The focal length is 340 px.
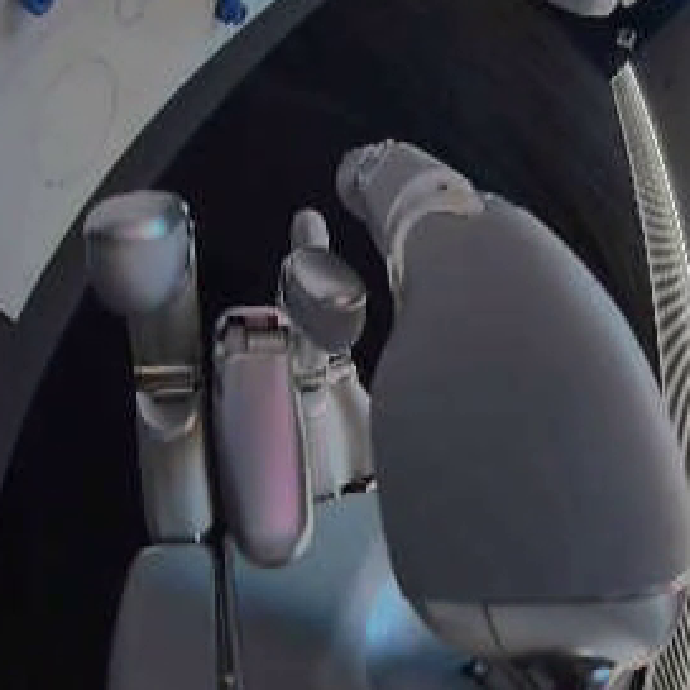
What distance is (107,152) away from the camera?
19.2 centimetres

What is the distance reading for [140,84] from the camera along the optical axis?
0.18 meters

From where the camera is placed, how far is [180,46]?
0.665ft

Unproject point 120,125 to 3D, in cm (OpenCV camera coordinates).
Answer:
(-16.1, -11.3, 18.9)

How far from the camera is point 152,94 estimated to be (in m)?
0.21

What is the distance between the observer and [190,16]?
7.48 inches

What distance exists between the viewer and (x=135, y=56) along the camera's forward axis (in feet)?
0.54

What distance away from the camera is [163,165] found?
29.5 cm

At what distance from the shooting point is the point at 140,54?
0.17 meters

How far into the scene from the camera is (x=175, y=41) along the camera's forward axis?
0.636 ft
